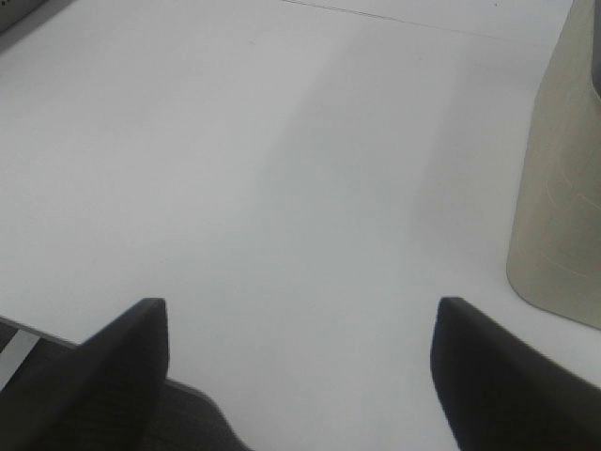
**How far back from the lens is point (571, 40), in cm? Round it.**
42 cm or so.

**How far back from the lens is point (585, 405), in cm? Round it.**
7 cm or so.

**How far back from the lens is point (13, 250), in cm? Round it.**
42 cm or so.

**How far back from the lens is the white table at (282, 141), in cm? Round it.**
51 cm or so.

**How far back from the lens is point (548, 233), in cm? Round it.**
34 cm or so.

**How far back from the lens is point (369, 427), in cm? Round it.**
33 cm or so.

